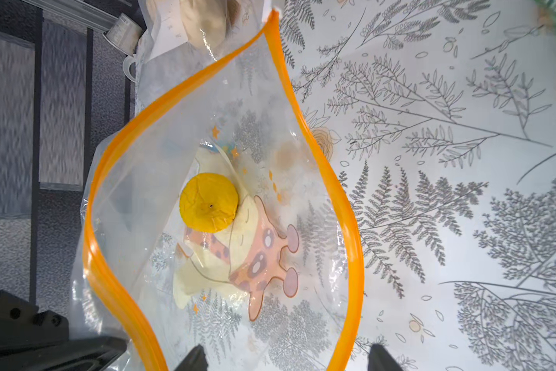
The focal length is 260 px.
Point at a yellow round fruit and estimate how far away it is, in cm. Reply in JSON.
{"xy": [207, 202], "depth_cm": 30.4}
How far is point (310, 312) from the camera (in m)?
0.250
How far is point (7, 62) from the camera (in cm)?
55.2
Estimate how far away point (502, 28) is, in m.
0.153
